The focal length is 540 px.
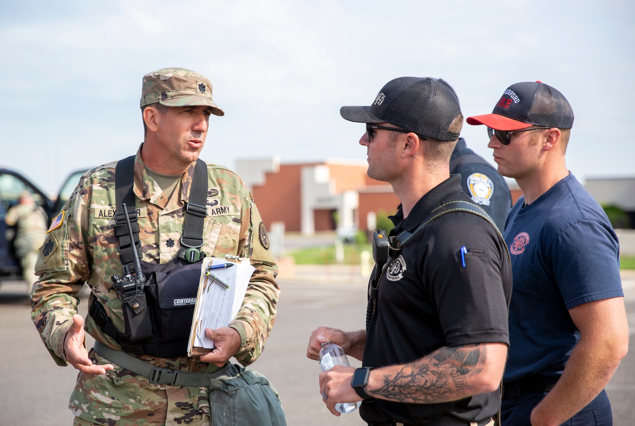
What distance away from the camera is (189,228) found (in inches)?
100

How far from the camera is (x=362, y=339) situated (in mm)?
2176

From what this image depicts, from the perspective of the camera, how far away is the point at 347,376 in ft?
5.68

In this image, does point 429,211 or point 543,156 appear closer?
point 429,211

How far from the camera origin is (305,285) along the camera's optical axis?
14812 mm

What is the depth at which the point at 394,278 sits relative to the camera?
176cm

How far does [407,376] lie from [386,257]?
0.40m

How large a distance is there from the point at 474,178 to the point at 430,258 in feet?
5.76

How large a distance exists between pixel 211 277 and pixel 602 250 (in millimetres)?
1610

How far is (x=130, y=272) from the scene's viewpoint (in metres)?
2.41

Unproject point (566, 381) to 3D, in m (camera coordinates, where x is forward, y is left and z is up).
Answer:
(2.07, -0.96, -0.65)

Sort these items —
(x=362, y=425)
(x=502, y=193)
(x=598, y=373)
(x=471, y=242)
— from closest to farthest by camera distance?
(x=471, y=242) → (x=598, y=373) → (x=502, y=193) → (x=362, y=425)

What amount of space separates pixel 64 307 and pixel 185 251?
0.59m

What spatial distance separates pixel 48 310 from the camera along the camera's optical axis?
240cm

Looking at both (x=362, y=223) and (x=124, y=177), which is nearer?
(x=124, y=177)

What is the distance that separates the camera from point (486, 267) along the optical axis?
1592 mm

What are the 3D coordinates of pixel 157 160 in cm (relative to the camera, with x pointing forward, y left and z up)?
(267, 80, 26)

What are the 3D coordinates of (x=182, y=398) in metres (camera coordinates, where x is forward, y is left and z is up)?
(2.44, 0.61, -0.84)

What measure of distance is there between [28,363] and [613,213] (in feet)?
89.9

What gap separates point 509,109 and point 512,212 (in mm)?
624

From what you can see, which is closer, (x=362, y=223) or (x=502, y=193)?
(x=502, y=193)

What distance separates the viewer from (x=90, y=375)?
2.44 metres

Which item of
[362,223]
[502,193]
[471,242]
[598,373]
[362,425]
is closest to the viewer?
[471,242]
